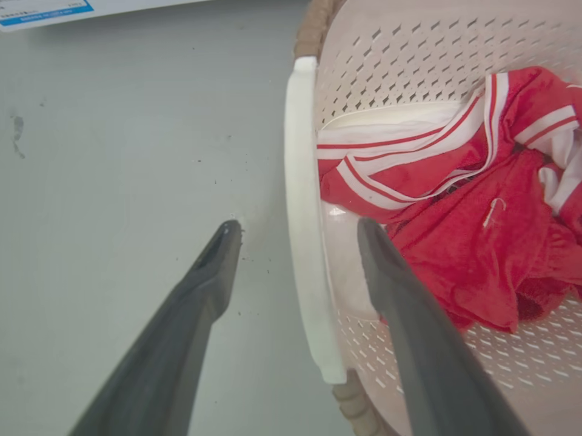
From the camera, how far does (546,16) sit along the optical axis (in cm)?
16.8

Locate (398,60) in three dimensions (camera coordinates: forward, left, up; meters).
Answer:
(0.200, -0.075, 0.111)

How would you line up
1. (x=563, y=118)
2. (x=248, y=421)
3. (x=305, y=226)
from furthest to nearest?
(x=248, y=421), (x=563, y=118), (x=305, y=226)

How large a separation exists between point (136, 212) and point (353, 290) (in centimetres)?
19.8

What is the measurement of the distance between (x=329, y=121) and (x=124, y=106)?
0.181 meters

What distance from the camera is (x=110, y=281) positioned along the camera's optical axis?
25.6 centimetres

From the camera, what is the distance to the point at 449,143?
24.8 cm

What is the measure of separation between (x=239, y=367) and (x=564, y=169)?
289 millimetres

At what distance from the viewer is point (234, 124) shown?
0.266m

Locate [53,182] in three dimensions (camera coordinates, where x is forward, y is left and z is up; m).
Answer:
(0.261, 0.206, 0.031)

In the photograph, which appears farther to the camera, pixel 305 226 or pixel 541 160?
pixel 541 160

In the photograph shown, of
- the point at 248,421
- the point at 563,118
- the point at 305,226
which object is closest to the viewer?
the point at 305,226

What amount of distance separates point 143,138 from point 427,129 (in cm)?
25.3

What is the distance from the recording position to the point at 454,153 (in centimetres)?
23.8

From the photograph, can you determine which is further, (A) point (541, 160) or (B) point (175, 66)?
(B) point (175, 66)

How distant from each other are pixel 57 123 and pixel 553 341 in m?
0.435

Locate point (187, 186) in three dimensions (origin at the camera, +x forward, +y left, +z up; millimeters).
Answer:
(263, 90, 28)

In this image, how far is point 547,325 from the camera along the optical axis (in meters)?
0.218

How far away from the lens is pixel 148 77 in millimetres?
264

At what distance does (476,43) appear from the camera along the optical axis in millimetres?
191

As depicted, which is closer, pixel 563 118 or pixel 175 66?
pixel 563 118

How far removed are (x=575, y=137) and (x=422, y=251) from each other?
13.3 centimetres

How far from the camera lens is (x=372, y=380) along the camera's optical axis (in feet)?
0.528
